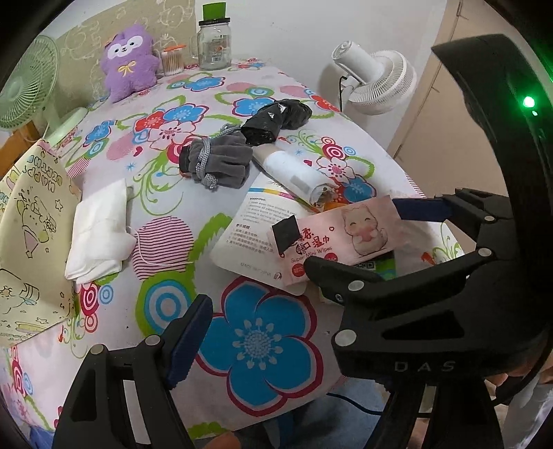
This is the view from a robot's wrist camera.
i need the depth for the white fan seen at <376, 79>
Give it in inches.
about 18.7 inches
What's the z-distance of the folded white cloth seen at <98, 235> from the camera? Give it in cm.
about 11.8 centimeters
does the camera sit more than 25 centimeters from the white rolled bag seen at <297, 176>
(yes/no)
no
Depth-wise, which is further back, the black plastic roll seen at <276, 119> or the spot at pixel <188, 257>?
the black plastic roll seen at <276, 119>
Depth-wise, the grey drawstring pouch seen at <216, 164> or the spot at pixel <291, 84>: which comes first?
the grey drawstring pouch seen at <216, 164>
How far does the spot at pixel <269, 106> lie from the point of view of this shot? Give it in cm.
about 19.5 centimeters
